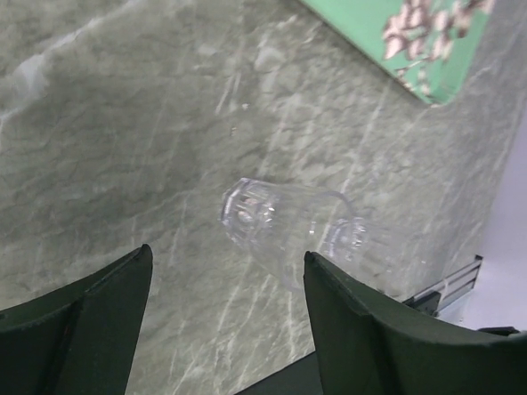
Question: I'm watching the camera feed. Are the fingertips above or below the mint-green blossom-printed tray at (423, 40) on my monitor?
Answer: below

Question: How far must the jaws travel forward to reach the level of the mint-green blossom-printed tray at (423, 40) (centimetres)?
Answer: 24.9

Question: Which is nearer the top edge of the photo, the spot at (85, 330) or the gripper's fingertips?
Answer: the gripper's fingertips

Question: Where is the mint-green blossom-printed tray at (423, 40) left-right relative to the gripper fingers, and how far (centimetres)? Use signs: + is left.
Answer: -17.1

